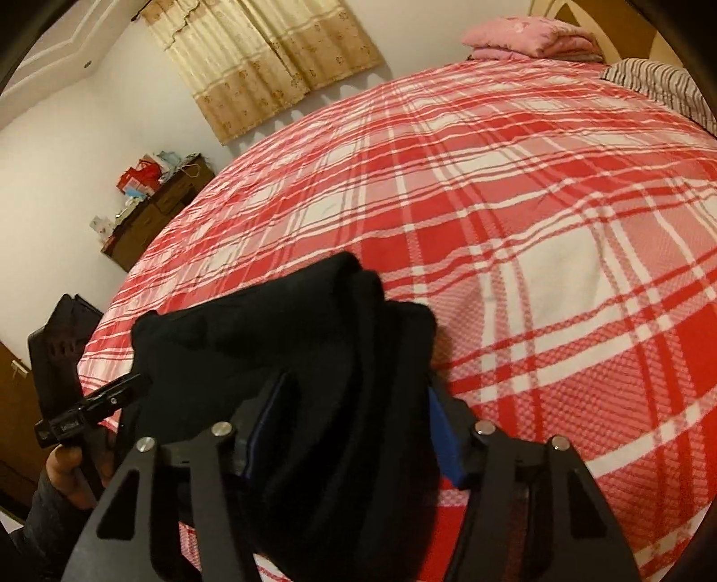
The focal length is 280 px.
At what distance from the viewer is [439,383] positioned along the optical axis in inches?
3.78

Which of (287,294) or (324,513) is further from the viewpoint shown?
(287,294)

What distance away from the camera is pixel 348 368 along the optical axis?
0.103 metres

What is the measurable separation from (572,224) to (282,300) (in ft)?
0.501

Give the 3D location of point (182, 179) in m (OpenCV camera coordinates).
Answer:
(-1.471, -1.114, 1.890)

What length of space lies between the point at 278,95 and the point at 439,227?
227.4 cm

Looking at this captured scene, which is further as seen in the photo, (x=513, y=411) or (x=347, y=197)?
(x=347, y=197)

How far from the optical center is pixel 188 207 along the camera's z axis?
76.7cm

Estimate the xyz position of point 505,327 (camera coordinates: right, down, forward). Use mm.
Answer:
(66, 9, 103)

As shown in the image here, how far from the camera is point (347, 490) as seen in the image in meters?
0.081

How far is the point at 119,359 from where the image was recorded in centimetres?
33.2

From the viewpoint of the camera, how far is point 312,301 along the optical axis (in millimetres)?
113

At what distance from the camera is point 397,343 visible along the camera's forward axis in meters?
0.110

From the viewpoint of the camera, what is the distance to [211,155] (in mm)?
2120

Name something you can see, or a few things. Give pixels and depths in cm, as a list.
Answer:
- cluttered wooden dresser [152,215]: 160.2 cm

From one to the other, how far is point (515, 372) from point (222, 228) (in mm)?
459

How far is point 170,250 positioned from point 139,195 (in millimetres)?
1957

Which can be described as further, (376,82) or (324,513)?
(376,82)
